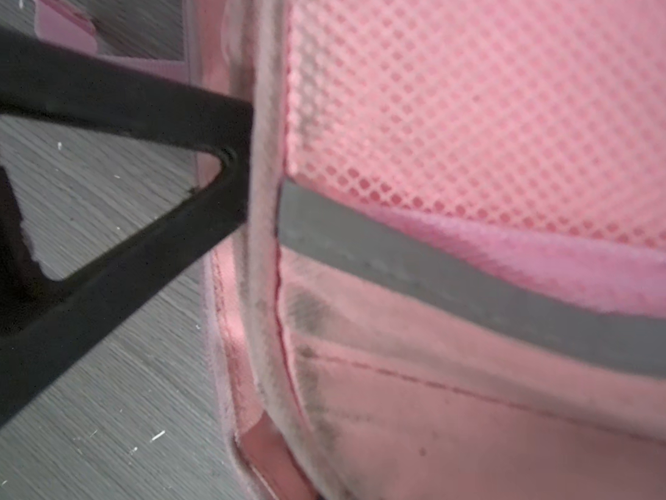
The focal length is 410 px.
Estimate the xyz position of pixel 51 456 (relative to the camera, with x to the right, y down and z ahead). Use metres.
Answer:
(-0.148, 0.103, 0.227)

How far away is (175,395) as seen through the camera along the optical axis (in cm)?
19.3

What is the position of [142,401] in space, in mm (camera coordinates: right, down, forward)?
(-89, 67, 200)

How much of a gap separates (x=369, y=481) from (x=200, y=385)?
12.9 centimetres

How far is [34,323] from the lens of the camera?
0.068 metres

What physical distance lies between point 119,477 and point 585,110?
244 mm

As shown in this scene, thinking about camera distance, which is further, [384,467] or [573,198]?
[384,467]

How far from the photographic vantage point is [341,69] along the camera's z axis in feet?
0.200

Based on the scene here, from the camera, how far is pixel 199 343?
7.27 inches

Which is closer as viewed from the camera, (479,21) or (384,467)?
(479,21)

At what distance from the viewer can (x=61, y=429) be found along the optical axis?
22.2 centimetres

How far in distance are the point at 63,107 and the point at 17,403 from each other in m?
0.044

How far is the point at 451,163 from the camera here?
0.199ft

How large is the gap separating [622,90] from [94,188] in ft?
0.683

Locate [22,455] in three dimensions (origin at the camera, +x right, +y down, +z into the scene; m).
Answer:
(-0.169, 0.105, 0.235)

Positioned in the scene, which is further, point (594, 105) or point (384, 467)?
point (384, 467)

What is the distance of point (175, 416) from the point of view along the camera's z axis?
0.637 ft

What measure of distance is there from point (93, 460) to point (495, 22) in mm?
251

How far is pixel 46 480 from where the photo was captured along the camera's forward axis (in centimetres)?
23.0

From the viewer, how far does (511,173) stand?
5.9 cm
